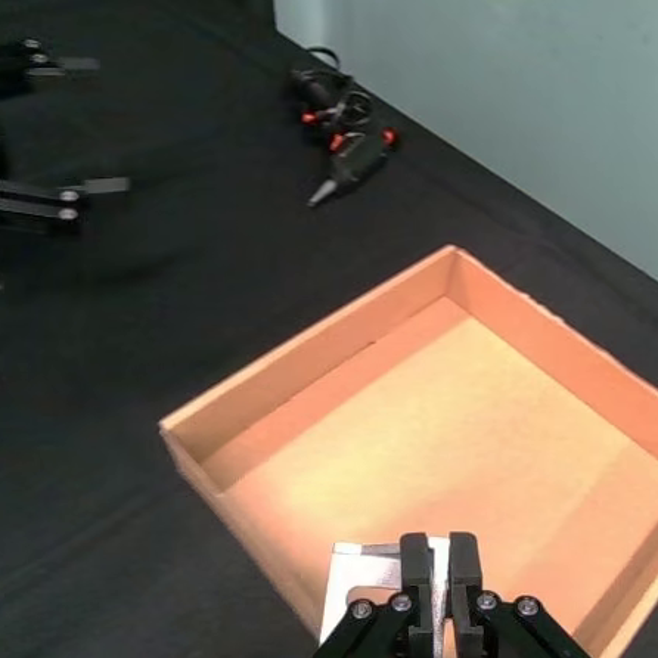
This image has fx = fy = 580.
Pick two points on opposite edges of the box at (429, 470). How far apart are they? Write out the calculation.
Actual span ~ 20.2 cm
Endpoints: (269, 354), (640, 623)
Apparent span = sqrt((640 - 269)**2 + (623 - 354)**2) = 458 px
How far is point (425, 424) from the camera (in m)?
0.32
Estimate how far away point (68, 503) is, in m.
0.28
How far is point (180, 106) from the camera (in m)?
0.51
